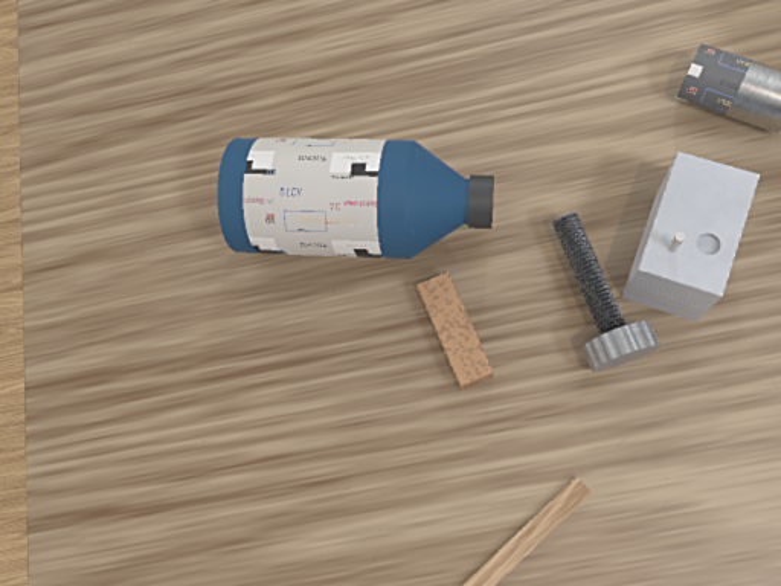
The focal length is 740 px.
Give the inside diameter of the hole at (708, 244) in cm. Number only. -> 1.2
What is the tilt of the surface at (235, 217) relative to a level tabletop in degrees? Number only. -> 44
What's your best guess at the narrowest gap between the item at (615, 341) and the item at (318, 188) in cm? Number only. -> 3.4
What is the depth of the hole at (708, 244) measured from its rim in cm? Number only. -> 0.4
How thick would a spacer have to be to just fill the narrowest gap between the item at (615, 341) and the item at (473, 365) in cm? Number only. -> 5.0
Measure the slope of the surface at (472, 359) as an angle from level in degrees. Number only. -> 0
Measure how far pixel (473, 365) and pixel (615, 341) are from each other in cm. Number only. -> 7.7
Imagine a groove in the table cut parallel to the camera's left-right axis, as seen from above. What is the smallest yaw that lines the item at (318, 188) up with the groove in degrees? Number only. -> 5
